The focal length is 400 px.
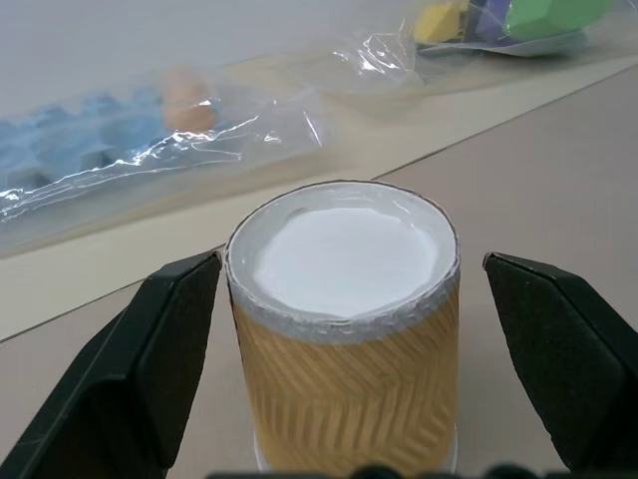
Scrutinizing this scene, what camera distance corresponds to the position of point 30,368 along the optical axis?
16.3 cm

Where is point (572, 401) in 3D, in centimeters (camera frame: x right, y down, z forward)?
(4.4, 2.8, 6.7)

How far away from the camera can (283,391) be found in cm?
8.2

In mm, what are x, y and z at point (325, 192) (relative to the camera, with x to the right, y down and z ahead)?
(2, -13, 109)

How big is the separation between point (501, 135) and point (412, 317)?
270 millimetres

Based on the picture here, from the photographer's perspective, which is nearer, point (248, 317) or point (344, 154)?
point (248, 317)

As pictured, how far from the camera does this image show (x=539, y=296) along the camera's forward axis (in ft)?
0.25

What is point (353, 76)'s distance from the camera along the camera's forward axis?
341 millimetres

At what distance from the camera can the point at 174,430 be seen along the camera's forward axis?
0.07 m

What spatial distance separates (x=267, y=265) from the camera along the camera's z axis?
85 mm

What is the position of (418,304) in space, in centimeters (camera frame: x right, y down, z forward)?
(1.9, 1.2, 7.6)

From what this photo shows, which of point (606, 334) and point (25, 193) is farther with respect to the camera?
point (25, 193)

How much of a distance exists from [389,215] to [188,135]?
212mm

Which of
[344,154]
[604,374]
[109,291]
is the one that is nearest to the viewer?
[604,374]

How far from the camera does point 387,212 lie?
10.1 cm

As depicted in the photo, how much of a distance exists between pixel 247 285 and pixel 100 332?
27mm

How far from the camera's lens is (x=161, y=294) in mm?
72

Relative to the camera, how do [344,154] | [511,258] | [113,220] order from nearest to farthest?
1. [511,258]
2. [113,220]
3. [344,154]

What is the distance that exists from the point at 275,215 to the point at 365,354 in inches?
1.72

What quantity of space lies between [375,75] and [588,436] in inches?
12.08

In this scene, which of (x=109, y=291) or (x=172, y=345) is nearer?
(x=172, y=345)

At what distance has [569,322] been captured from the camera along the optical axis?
0.224ft
